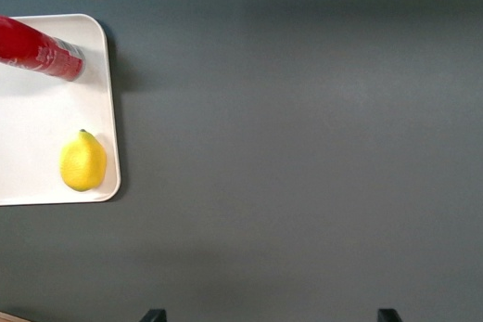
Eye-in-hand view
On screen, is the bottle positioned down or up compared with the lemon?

up

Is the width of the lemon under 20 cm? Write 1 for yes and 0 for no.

1

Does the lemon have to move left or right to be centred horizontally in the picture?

right

